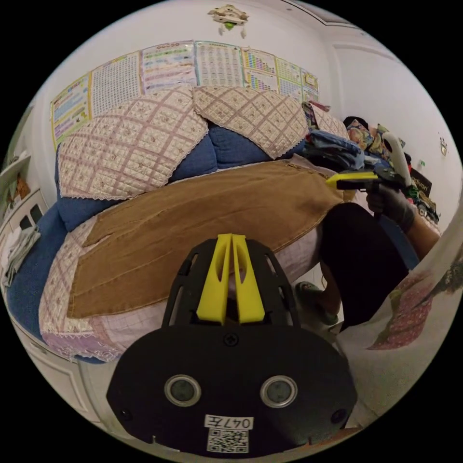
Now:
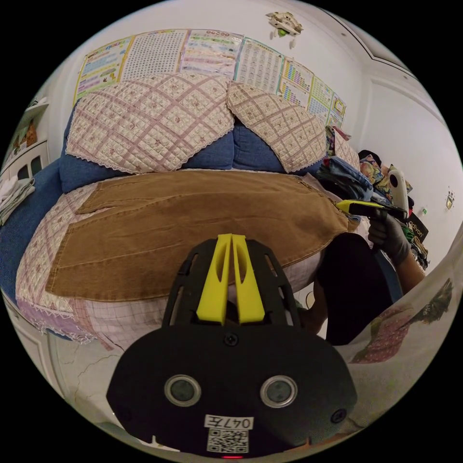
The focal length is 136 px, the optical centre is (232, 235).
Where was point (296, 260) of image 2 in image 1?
[287, 243]
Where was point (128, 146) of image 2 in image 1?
[115, 176]
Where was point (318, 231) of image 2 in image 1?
[310, 208]
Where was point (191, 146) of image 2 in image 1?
[172, 160]
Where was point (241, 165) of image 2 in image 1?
[226, 164]
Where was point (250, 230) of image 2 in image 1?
[236, 224]
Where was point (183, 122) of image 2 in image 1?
[158, 140]
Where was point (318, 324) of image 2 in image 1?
[336, 305]
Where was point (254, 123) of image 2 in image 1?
[227, 120]
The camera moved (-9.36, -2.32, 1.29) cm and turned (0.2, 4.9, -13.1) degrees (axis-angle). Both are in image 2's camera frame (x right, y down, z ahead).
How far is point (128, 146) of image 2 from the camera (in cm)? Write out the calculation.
Same point in image 1: (115, 176)
Lens distortion: too large to triangulate
Depth ≈ 65.7 cm
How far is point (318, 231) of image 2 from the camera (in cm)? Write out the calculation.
Same point in image 1: (310, 208)
Lens distortion: too large to triangulate
Depth ≈ 61.2 cm
